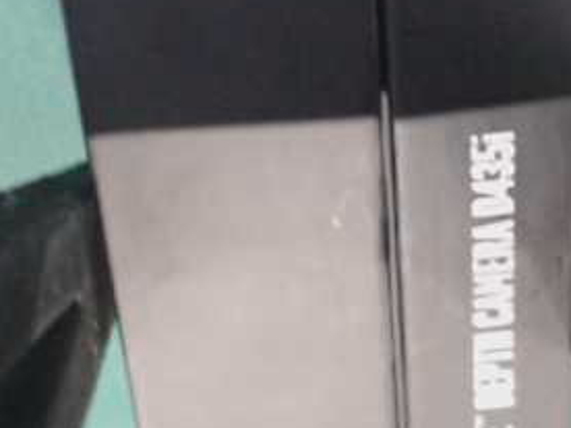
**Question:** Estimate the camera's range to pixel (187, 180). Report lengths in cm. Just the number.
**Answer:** 13.5

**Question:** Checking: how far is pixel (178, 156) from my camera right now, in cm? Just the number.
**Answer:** 13.3

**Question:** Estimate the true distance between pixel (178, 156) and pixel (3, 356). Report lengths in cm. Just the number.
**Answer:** 2.7

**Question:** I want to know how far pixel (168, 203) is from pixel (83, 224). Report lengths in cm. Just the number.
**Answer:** 1.4

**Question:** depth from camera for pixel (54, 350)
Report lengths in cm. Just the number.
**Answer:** 14.8

